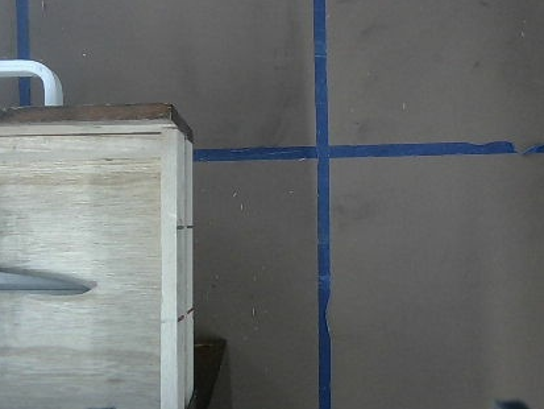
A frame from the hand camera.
(1) Say which is nearer to the lens: pixel (88, 224) or pixel (423, 217).
a: pixel (423, 217)
b: pixel (88, 224)
Solution: b
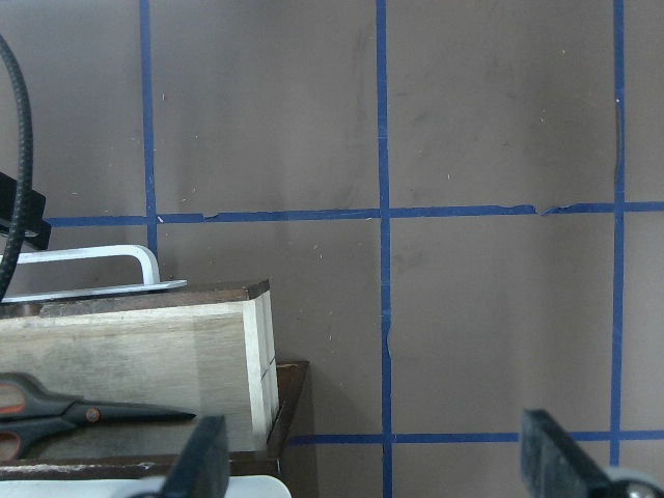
(2) Say which is nearer to the lens: pixel (182, 418) or pixel (458, 139).
a: pixel (458, 139)
b: pixel (182, 418)
Solution: b
